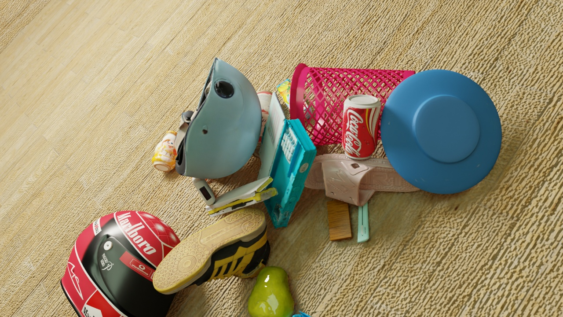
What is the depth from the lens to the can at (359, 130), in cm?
72.4
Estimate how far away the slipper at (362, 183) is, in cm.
75.5
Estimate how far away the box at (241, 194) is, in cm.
84.6
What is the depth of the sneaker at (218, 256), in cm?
78.9
